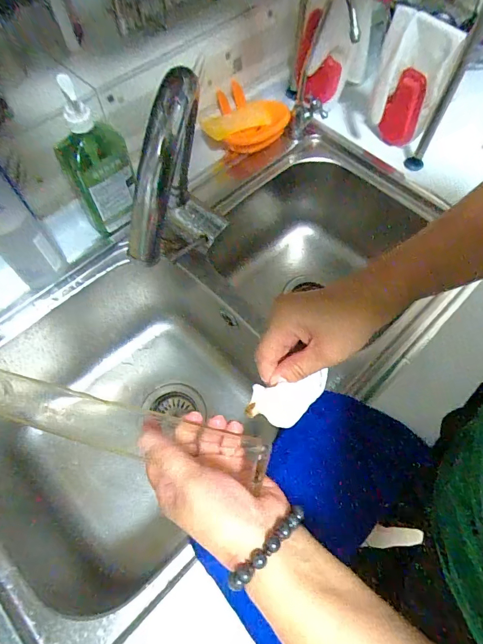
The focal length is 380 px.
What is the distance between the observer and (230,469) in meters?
0.316

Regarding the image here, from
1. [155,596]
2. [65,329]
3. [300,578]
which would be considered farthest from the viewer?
[65,329]

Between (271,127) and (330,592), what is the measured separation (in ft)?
2.078

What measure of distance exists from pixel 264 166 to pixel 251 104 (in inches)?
4.80

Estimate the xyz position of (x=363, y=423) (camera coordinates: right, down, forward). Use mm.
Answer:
(138, 116, 429)

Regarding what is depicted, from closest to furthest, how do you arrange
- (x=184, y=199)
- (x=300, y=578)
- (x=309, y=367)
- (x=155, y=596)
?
(x=300, y=578) < (x=309, y=367) < (x=155, y=596) < (x=184, y=199)

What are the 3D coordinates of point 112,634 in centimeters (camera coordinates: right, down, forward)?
(-12.3, 29.6, 35.9)

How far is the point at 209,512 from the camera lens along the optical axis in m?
0.252

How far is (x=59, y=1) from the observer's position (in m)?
0.476

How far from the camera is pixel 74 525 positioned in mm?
536

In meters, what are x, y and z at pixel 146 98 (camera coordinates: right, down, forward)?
(-0.134, -0.314, 0.532)

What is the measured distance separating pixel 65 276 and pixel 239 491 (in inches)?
15.87

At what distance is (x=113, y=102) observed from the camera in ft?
1.637

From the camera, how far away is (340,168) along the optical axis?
27.20 inches

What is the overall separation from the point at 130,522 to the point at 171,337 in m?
0.308

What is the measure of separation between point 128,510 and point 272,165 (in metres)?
0.603

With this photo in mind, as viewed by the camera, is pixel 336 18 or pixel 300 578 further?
pixel 336 18

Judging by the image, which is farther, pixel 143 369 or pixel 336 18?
pixel 143 369

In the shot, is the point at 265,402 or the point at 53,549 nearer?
the point at 265,402

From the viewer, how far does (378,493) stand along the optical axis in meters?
0.389

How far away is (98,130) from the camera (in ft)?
1.514

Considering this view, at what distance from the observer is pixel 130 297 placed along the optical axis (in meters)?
0.633

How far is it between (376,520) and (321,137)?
0.601 metres
